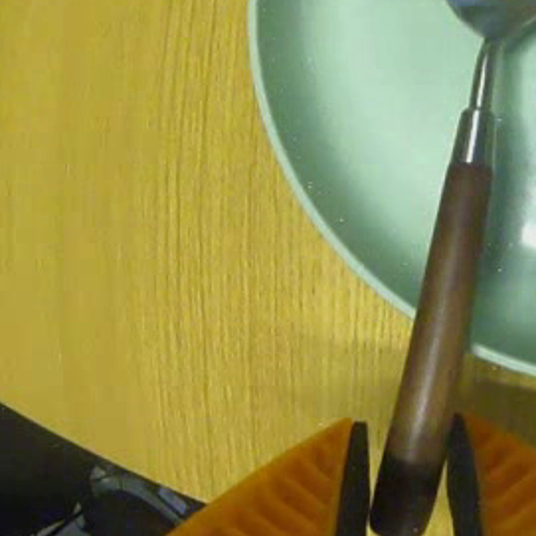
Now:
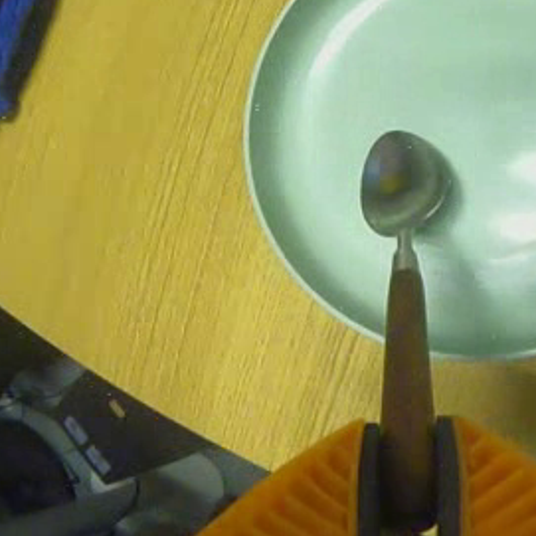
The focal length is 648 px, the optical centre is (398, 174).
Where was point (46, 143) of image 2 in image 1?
[10, 196]
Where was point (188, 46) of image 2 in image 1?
[153, 13]
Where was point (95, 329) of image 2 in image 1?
[136, 430]
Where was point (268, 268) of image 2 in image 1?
[360, 308]
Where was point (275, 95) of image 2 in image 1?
[297, 33]
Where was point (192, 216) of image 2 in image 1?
[222, 253]
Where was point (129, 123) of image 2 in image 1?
[101, 140]
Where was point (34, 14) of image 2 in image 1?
out of view
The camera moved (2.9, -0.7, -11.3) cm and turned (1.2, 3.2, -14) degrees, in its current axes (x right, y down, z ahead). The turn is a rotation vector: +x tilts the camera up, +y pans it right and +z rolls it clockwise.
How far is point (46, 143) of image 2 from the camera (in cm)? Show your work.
Same point in image 1: (10, 196)
Lens distortion: too large to triangulate
Depth by eye ≈ 36.6 cm
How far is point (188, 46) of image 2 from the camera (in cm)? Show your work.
Same point in image 1: (153, 13)
Lens distortion: too large to triangulate
Depth by eye ≈ 33.5 cm
